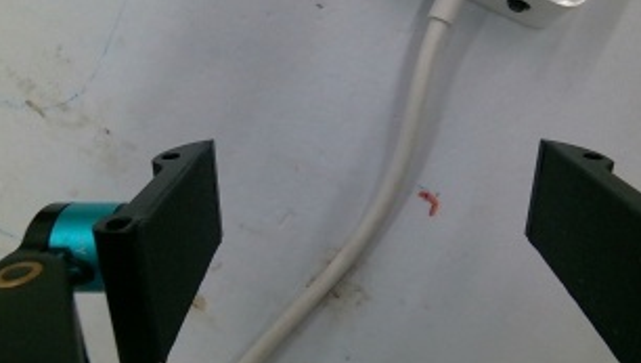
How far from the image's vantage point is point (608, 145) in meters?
0.183

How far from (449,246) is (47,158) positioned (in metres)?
0.177

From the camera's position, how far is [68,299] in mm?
63

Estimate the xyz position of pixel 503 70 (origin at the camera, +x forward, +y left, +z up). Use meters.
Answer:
(0.183, -0.076, 0.046)

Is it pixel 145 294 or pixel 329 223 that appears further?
pixel 329 223

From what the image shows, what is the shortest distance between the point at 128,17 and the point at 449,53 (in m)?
0.135

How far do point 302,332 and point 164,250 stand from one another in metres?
0.132

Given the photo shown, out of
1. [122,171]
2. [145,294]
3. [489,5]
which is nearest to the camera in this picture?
[145,294]

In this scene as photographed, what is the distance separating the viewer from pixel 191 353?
0.671 feet

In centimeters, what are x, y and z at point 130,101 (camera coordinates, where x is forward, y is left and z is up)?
(19.5, 8.1, 3.4)

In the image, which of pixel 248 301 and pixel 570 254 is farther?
pixel 248 301

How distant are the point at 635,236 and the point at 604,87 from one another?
133mm

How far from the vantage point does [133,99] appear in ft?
0.639

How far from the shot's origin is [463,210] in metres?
0.190

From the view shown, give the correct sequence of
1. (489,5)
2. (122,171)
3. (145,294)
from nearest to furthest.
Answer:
1. (145,294)
2. (489,5)
3. (122,171)

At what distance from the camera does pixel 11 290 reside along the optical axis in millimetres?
64

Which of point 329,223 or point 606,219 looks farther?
point 329,223

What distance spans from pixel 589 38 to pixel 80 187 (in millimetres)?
224

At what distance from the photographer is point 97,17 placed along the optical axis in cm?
19.2

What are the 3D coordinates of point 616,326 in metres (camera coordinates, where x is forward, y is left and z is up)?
(0.080, -0.053, -0.026)

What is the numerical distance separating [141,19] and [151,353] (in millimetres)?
156

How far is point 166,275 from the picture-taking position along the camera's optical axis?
0.268 feet

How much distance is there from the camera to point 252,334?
20.2 centimetres
